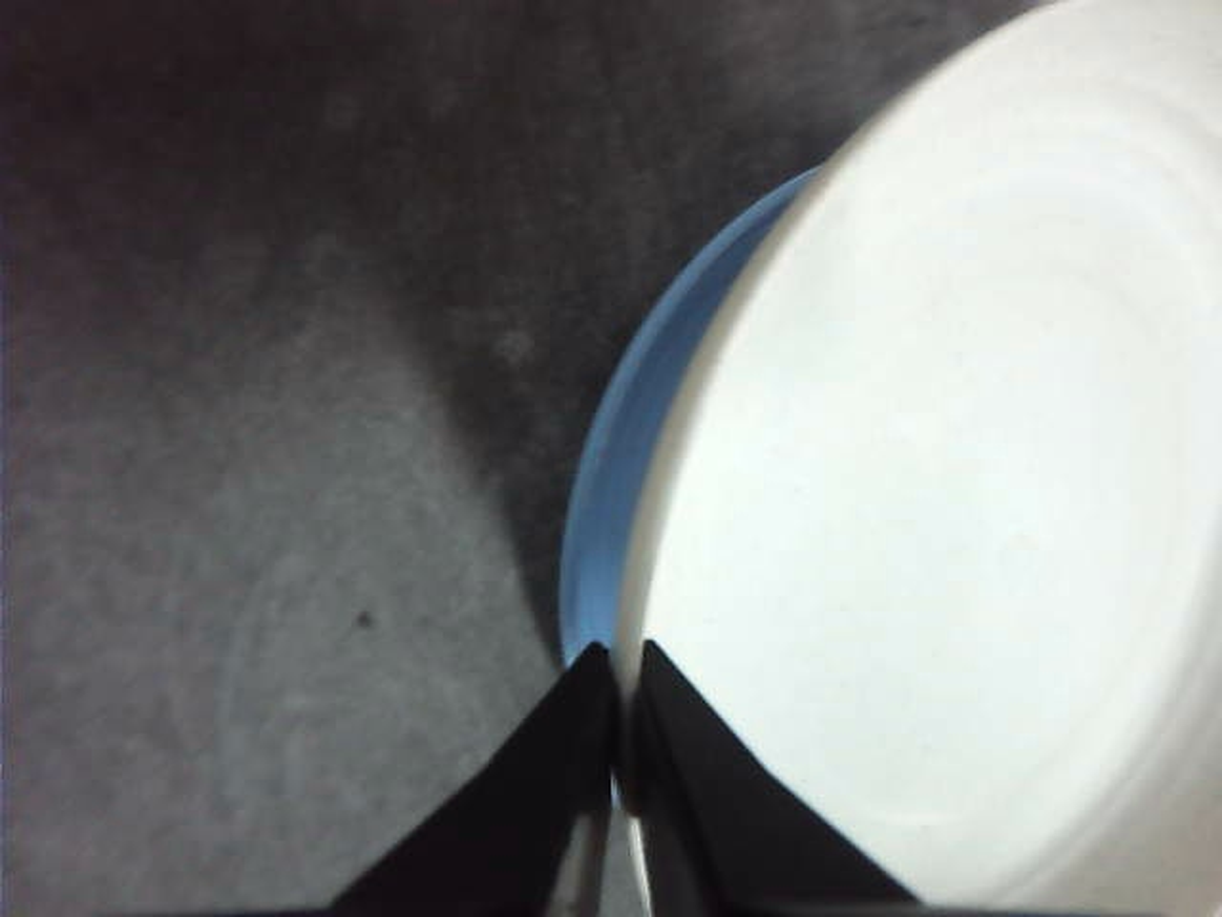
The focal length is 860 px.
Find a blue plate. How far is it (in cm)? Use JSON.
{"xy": [625, 428], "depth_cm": 19.1}
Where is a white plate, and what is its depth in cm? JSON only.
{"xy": [927, 554], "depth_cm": 17.4}
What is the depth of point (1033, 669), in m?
0.201
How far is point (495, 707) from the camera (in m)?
0.214
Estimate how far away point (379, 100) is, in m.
0.174
